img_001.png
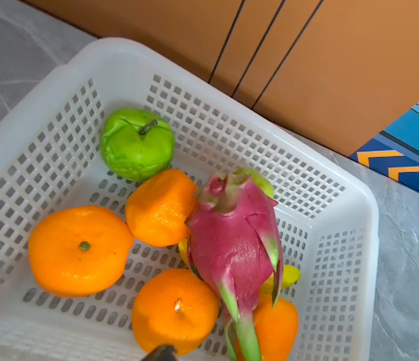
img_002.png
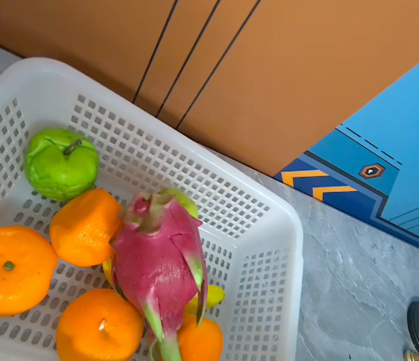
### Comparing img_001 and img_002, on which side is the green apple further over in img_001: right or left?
right

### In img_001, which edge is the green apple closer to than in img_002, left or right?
right

